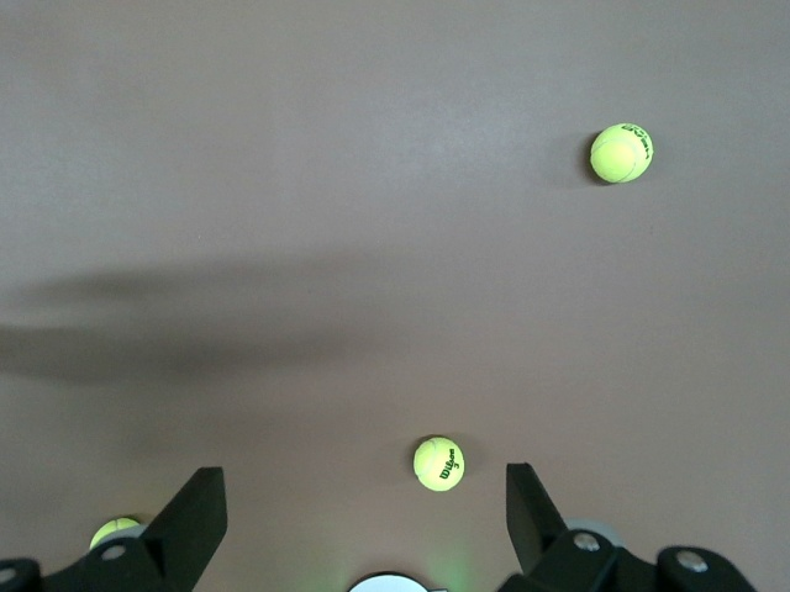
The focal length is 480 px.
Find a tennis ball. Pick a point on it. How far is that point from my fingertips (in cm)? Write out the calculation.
Where the fingertips would meet: pixel (366, 471), depth ≈ 16.4 cm
Tennis ball: pixel (621, 153), depth ≈ 52.6 cm
Ahead = object depth − fingertip depth = 52.6 − 16.4 = 36.2 cm
Right of the fingertips ≈ 25.8 cm
Down from the fingertips ≈ -22.0 cm
Total distance = √(ahead² + right² + down²) = √(36.2² + 25.8² + (-22.0)²) = 49.6 cm
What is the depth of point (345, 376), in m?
0.639
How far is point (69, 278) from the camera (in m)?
0.602
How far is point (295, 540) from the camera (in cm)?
69.7
